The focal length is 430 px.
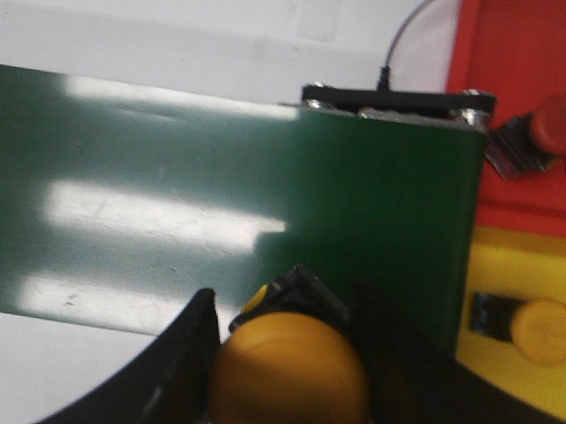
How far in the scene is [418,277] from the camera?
25.1cm

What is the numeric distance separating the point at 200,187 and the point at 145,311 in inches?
3.11

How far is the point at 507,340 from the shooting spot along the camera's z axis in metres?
0.27

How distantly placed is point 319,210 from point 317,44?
0.513ft

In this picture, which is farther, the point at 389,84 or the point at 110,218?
the point at 389,84

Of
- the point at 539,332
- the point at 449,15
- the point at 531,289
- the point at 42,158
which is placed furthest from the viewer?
the point at 449,15

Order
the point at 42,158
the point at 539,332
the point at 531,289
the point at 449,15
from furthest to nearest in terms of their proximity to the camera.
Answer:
the point at 449,15, the point at 531,289, the point at 42,158, the point at 539,332

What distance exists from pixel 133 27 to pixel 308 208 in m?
0.22

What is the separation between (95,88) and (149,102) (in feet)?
0.12

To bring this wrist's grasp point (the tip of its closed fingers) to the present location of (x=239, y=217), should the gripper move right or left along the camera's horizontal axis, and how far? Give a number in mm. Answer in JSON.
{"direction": "left", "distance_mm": 29}

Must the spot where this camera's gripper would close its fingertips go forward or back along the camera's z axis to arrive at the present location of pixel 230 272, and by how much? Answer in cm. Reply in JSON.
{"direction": "forward", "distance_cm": 13.7}

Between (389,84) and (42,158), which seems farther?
(389,84)

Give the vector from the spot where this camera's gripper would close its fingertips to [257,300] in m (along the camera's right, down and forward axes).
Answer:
(-0.009, -0.004, 0.007)

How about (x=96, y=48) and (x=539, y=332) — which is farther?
(x=96, y=48)

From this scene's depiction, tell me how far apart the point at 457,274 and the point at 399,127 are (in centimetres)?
9.3

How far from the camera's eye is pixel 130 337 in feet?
1.06

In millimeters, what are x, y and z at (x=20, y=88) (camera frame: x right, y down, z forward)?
(-164, -71, 271)

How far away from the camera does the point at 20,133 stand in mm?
267

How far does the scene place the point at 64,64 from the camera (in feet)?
1.14

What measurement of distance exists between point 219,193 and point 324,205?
0.06m

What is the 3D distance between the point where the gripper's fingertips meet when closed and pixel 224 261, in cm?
14.3

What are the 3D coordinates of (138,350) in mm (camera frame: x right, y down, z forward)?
(-109, 109, 322)

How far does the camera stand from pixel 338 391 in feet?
0.30

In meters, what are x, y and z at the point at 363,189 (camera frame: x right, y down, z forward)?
(0.047, -0.008, 0.258)

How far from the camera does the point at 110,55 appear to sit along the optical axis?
13.64 inches

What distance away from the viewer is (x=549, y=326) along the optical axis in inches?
9.42

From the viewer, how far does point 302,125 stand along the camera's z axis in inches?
10.34
